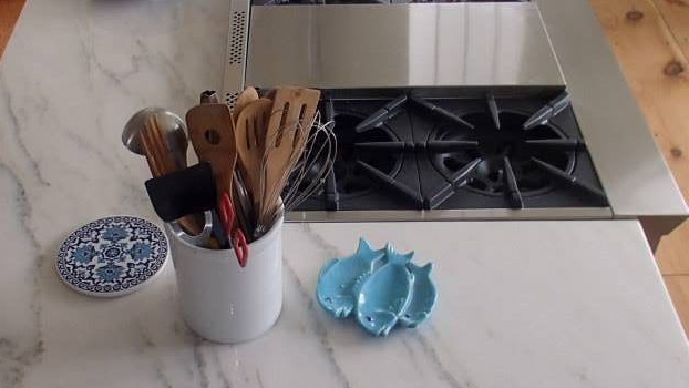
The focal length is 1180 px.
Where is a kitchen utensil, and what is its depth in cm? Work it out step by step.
Location: (285, 142)
Endpoints: (261, 224), (300, 89)
Apparent span = sqrt((300 - 261)**2 + (224 - 89)**2) = 141 px
Physical span ~ 17.3 cm
Depth = focal length * physical span / apparent span = 1180 * 17.3 / 141 = 144.8 cm
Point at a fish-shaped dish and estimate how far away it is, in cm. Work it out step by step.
Location: (377, 288)
Endpoints: (318, 281), (435, 296)
Apparent span = sqrt((435 - 318)**2 + (296 - 281)**2) = 118 px
Physical span ~ 16.6 cm
Depth = focal length * physical span / apparent span = 1180 * 16.6 / 118 = 166.0 cm
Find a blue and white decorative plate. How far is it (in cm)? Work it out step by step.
Location: (112, 256)
Endpoints: (57, 268), (167, 243)
Apparent span = sqrt((167 - 57)**2 + (268 - 243)**2) = 113 px
Physical span ~ 16.5 cm
Depth = focal length * physical span / apparent span = 1180 * 16.5 / 113 = 172.3 cm
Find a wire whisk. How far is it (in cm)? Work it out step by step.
Location: (298, 172)
Endpoints: (256, 236), (330, 122)
Apparent span = sqrt((330 - 256)**2 + (236 - 122)**2) = 136 px
Physical span ~ 21.2 cm
Depth = focal length * physical span / apparent span = 1180 * 21.2 / 136 = 183.9 cm
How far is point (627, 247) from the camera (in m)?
1.709
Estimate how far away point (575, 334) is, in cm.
160.2
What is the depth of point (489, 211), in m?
1.778
